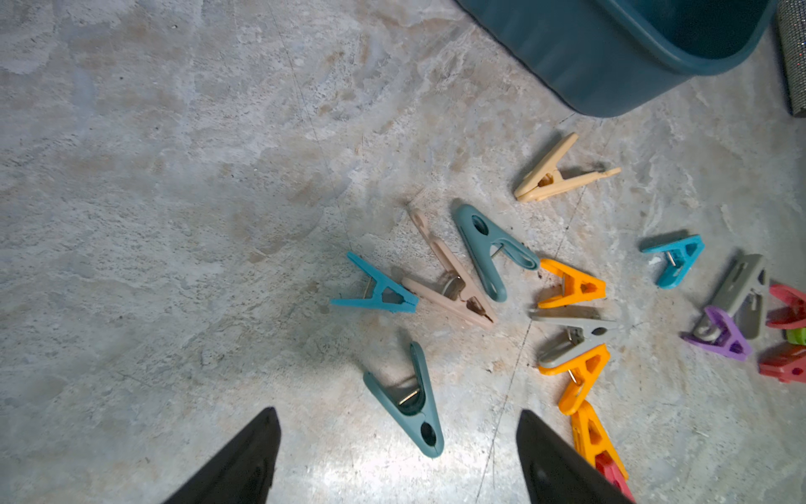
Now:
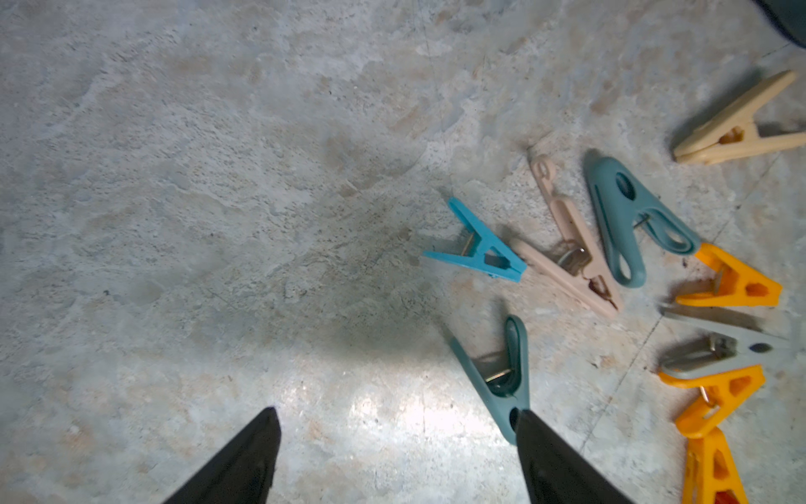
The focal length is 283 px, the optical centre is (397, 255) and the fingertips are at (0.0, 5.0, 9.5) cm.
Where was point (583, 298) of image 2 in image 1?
[465, 317]
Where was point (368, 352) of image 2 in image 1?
[290, 401]
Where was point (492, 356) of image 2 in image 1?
[406, 381]
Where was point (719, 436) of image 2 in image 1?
[588, 408]
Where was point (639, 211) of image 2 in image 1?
[493, 242]
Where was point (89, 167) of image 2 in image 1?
out of view
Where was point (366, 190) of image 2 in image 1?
[273, 254]
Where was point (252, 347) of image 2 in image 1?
[170, 422]
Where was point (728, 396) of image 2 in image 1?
[587, 374]
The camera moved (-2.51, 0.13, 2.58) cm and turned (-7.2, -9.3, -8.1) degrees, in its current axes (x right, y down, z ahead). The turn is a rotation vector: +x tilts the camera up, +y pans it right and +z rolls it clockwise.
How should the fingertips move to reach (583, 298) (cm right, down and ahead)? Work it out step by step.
Same point in image 1: (465, 317)
Lens distortion: small
With the camera's turn undone = (465, 317) rotated by (7.2, 9.3, 8.1) degrees = (506, 295)
Parallax in x = 506 - 583 = -77 px
Pixels from centre = 506 - 397 = 109 px
Depth = (focal length * move right - pixels from centre * move ahead) / parallax = (283 * (-2.51) - 109 * 2.58) / (-77) = (-710.33 - 281.22) / (-77) = -991.55 / (-77) = 12.9 cm
Right of the camera ~ 8.5 cm
Down from the camera ~ 1.8 cm
From the fingertips = (right, down, depth) - fingertips = (8.5, 1.8, 12.9) - (0.0, 5.0, 9.5) = (8.5, -3.2, 3.4) cm
Would the fingertips close on that exact spot? no
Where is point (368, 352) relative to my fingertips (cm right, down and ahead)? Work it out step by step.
Same point in image 1: (290, 401)
Lens distortion: small
With the camera's turn undone = (290, 401) rotated by (7.2, 9.3, 8.1) degrees = (329, 341)
Parallax in x = 329 - 368 = -39 px
Pixels from centre = 329 - 397 = -68 px
Depth = (focal length * move right - pixels from centre * move ahead) / parallax = (283 * (-2.51) - (-68) * 2.58) / (-39) = (-710.33 - (-175.44)) / (-39) = -534.89 / (-39) = 13.7 cm
Right of the camera ~ -1.4 cm
Down from the camera ~ 4.4 cm
From the fingertips = (right, down, depth) - fingertips = (-1.4, 4.4, 13.7) - (0.0, 5.0, 9.5) = (-1.4, -0.6, 4.2) cm
Would the fingertips close on that exact spot? no
